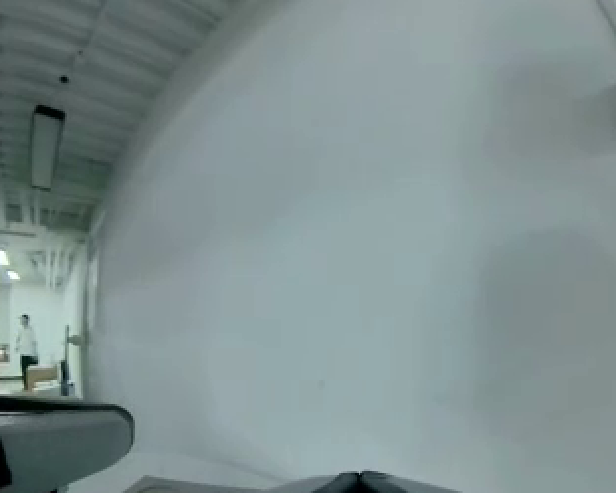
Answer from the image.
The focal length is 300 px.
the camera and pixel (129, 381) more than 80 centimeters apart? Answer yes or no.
Yes.
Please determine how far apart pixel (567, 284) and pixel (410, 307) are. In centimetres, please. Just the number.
21.2
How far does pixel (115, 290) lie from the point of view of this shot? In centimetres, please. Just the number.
178.8
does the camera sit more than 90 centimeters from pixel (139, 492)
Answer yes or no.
No.
